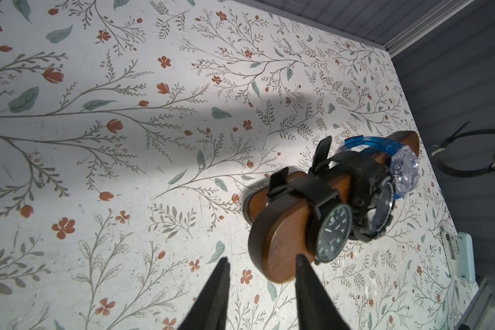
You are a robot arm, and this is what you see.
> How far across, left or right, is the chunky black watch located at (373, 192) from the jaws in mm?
right 81 millimetres
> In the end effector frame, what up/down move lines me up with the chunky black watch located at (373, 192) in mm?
up 3 millimetres
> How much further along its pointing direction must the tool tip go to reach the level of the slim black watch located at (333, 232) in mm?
32 millimetres
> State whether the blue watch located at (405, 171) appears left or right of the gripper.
right
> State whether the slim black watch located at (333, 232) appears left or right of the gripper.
right
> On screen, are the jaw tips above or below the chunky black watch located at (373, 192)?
below
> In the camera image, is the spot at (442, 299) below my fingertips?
yes
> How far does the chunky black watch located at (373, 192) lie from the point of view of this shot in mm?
139 millimetres
